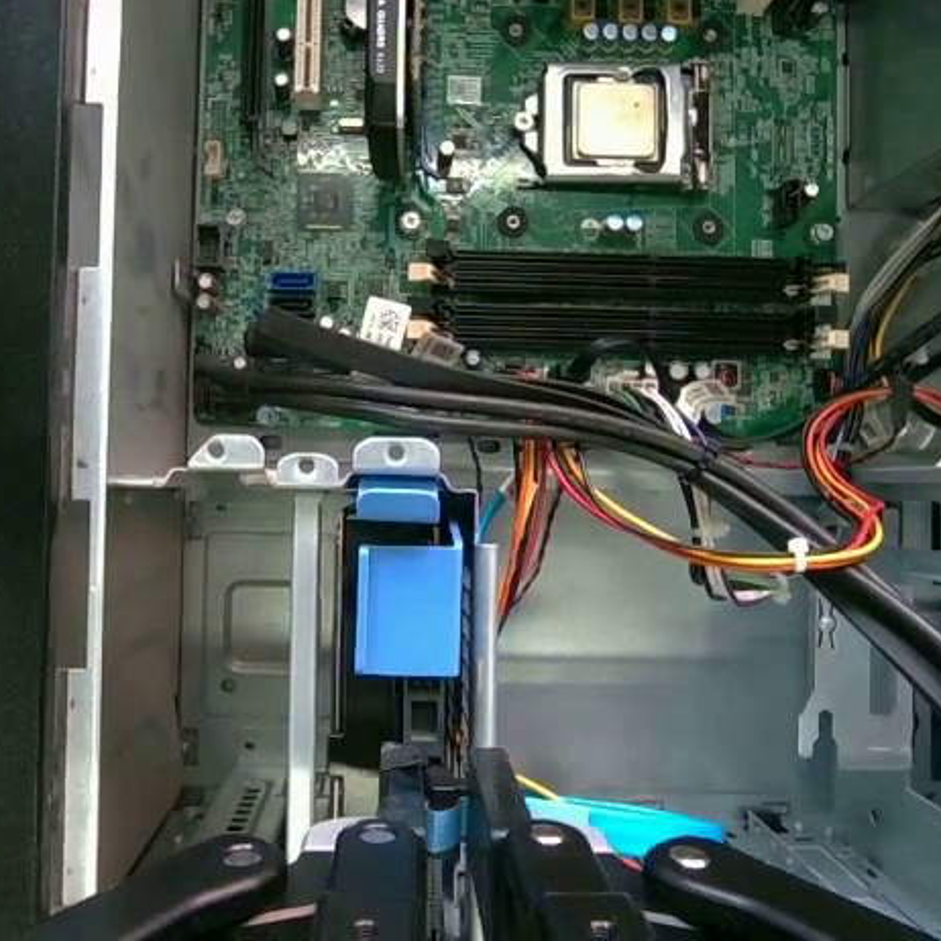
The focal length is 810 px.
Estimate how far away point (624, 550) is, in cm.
32.5
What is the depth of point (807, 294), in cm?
29.8
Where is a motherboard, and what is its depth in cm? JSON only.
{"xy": [479, 165], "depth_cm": 31.1}
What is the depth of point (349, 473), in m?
0.166
